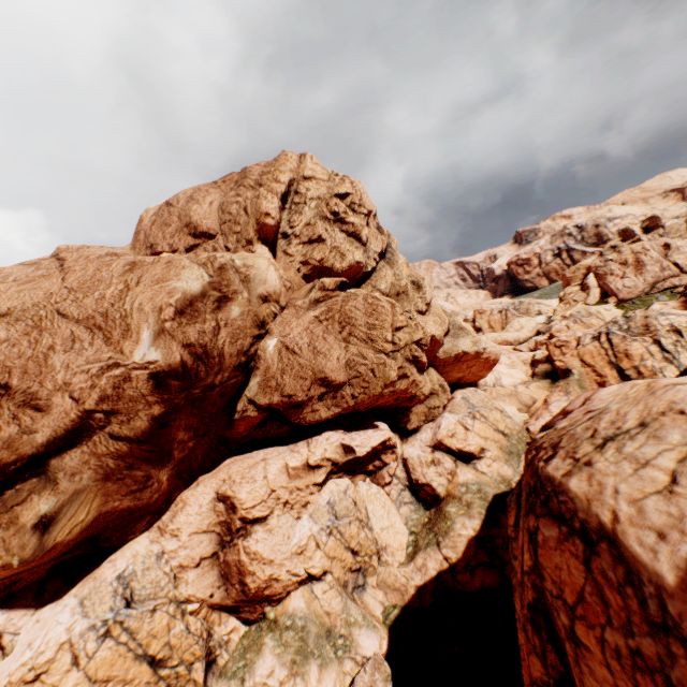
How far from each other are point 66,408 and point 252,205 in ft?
60.2

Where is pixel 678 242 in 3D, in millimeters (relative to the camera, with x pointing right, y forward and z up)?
(38055, 38969, 11508)

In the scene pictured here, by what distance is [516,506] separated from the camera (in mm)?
13586

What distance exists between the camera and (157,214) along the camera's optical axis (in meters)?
30.1

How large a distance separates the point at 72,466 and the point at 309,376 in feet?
41.6

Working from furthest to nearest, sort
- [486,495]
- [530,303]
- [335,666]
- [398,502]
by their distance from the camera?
[530,303] → [398,502] → [486,495] → [335,666]

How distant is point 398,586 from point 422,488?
7.08 meters

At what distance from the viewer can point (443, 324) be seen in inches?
1155

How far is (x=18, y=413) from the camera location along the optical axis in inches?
562

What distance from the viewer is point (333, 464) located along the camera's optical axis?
77.6ft

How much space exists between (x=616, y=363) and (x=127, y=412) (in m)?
36.5

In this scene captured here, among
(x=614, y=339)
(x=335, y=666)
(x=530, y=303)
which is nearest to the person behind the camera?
(x=335, y=666)

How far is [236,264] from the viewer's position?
864 inches

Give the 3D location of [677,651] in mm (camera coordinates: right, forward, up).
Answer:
(4989, 5125, -4588)

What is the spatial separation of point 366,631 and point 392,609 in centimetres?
259

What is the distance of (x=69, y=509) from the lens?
15.1m

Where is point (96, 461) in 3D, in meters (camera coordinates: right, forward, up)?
(-11.19, 15.53, -5.31)

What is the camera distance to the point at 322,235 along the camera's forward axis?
91.4 ft

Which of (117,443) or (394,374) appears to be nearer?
(117,443)

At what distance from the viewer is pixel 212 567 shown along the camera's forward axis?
1919cm

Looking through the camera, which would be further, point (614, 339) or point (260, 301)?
point (614, 339)

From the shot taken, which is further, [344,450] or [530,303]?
[530,303]

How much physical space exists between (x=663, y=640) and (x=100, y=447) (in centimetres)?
1905
